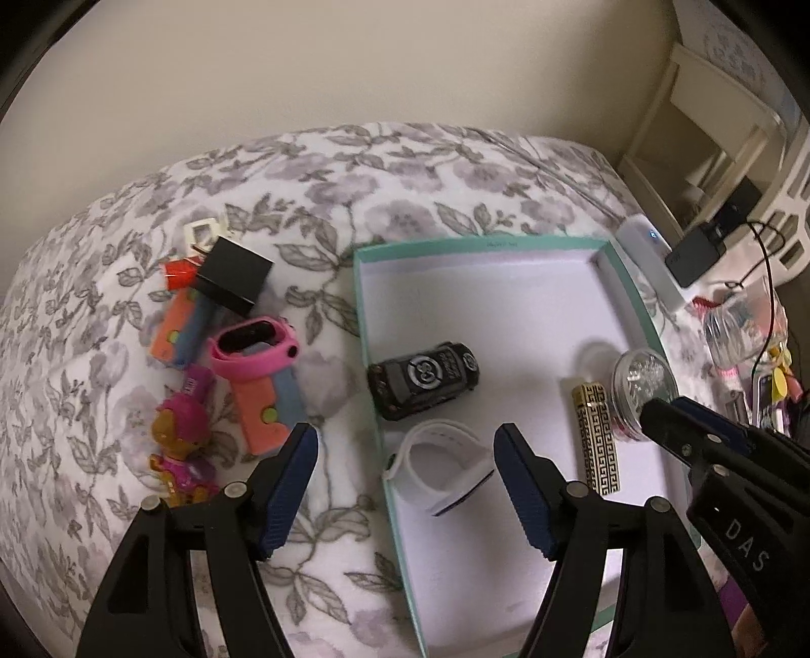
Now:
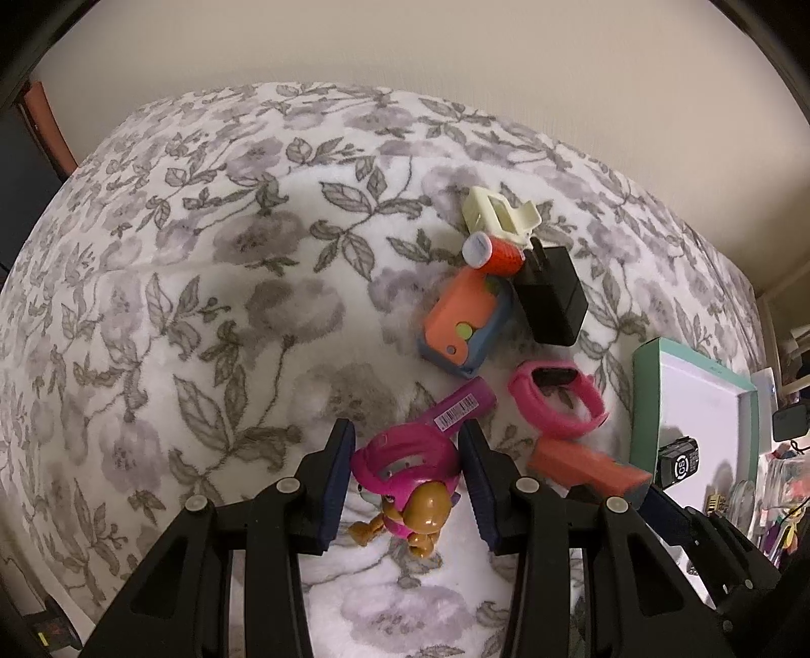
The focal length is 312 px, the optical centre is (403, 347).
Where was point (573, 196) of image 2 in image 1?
[295, 175]
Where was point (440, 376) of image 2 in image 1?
[175, 375]
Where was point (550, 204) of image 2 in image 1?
[267, 196]
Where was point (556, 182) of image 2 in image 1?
[281, 172]
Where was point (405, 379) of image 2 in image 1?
[160, 386]
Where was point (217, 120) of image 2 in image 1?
[68, 249]
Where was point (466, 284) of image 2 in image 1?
[177, 302]
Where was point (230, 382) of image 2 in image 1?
[89, 428]
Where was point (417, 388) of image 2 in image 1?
[166, 389]
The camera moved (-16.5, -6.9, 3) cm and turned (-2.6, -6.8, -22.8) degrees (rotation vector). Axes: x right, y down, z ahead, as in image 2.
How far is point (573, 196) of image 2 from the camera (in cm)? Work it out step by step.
Match in image 1: (295, 175)
Lens distortion: too large to triangulate
Estimated depth ~ 24.9 cm
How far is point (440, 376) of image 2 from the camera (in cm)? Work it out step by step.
Match in image 1: (175, 375)
Lens distortion: too large to triangulate
Estimated depth ~ 18.1 cm
